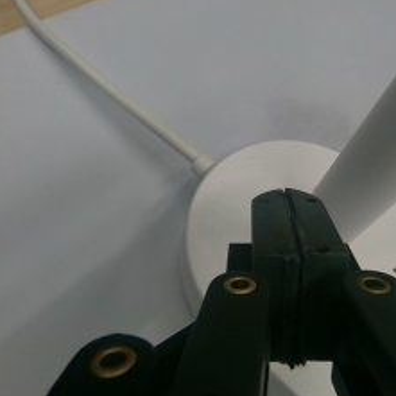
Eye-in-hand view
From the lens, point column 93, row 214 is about eighteen centimetres away.
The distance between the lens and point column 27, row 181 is eighteen centimetres.
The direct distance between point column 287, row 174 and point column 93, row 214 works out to nine centimetres.
